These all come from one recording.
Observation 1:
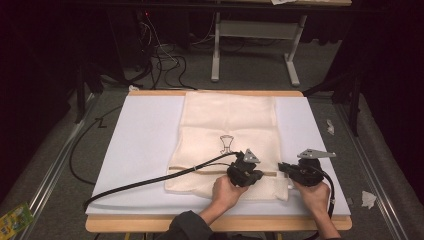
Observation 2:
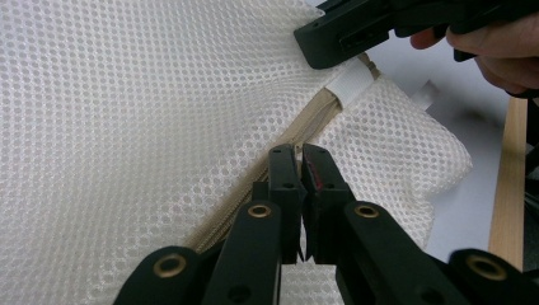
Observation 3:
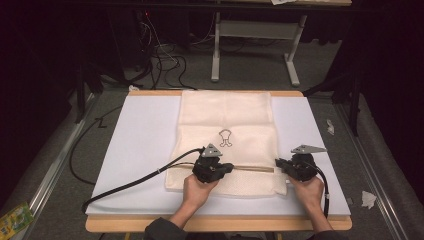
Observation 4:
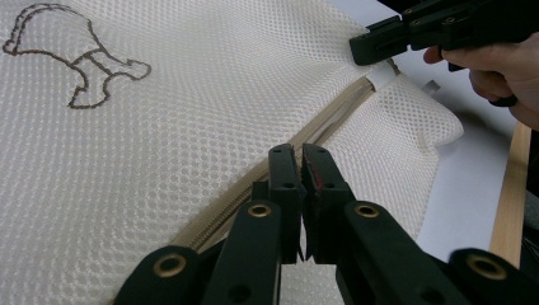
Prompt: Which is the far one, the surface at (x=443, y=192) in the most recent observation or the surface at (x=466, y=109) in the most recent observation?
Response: surface at (x=466, y=109) in the most recent observation

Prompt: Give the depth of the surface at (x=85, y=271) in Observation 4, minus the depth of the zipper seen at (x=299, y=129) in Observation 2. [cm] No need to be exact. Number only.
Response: -4

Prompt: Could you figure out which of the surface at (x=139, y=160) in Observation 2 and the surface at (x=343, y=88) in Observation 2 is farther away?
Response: surface at (x=343, y=88) in Observation 2

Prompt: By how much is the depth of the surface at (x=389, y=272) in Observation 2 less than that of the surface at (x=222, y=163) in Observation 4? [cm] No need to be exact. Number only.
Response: 10

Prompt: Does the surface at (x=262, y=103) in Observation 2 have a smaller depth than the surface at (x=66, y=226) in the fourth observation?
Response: Nope.

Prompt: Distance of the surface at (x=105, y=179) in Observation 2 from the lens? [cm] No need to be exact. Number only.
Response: 12

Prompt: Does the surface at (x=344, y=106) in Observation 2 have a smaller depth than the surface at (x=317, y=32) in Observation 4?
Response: Yep.

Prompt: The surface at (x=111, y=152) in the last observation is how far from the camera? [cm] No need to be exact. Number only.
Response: 15

